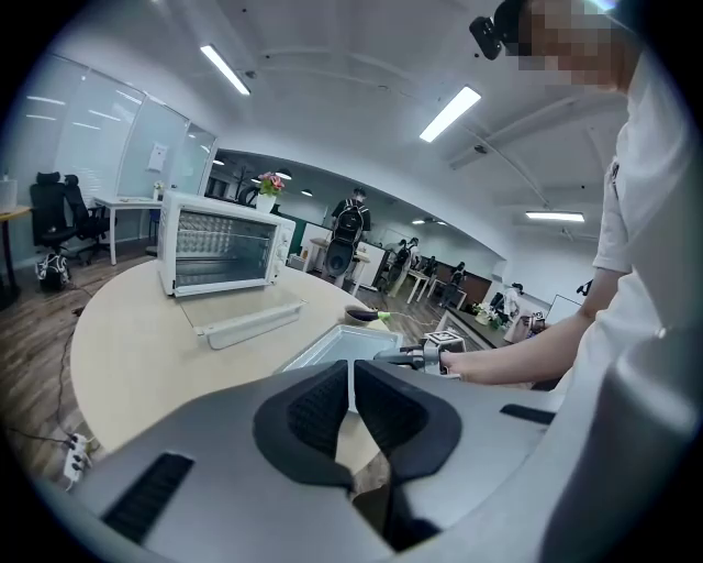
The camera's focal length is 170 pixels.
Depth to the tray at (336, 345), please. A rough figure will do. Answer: 44 cm
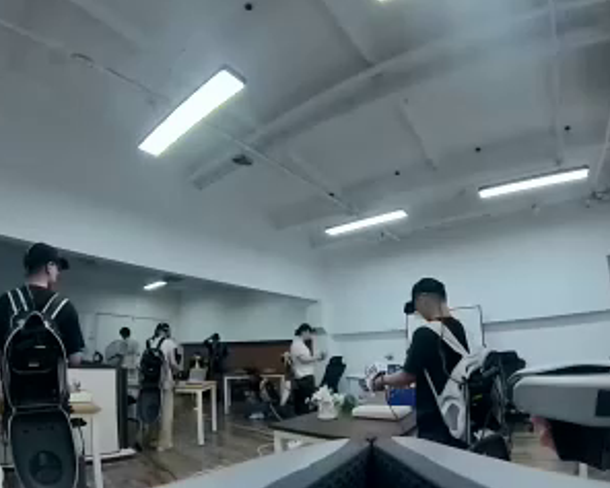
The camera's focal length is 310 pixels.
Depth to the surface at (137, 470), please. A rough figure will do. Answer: 243 cm
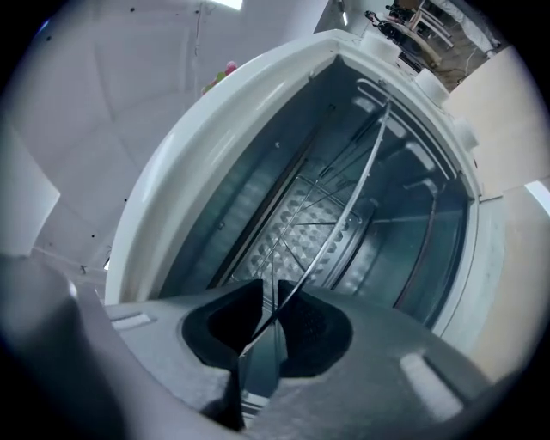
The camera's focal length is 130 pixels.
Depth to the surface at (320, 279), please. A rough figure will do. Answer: 27 cm
